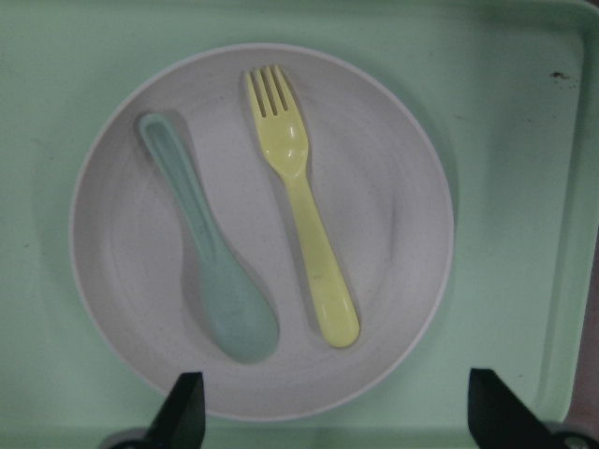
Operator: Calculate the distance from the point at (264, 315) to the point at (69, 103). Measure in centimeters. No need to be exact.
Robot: Approx. 16 cm.
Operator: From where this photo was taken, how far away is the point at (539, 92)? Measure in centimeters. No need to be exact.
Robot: Approx. 25 cm.
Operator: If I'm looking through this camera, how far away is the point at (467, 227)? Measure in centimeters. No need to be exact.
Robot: Approx. 26 cm.
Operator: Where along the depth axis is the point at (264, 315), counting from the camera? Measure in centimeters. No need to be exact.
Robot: Approx. 25 cm.
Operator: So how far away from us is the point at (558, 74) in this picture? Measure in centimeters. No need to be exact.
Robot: Approx. 25 cm.
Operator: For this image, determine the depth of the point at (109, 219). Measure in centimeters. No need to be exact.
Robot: Approx. 24 cm.
